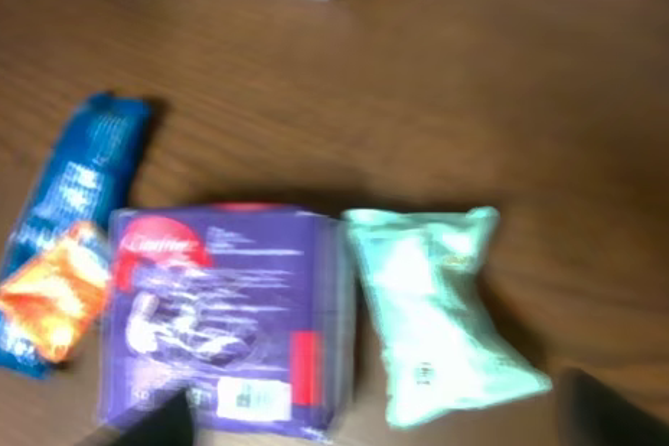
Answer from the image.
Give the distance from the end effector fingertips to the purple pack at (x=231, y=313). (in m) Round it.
0.16 m, roughly.
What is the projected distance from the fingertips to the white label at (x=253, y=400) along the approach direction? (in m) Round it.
0.11 m ahead.
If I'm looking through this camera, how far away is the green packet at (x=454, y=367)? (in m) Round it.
Around 0.24 m.
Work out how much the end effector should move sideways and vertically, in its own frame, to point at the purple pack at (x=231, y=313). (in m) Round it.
The gripper should go 0.07 m left and 0.06 m down.
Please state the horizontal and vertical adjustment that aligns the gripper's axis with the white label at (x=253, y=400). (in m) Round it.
The alignment correction needed for the white label at (x=253, y=400) in the tool frame is 0.06 m left and 0.10 m down.
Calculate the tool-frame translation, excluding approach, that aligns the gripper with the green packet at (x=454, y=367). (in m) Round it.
Go 0.04 m right and 0.09 m down.
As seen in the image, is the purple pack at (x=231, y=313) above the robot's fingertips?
Yes.
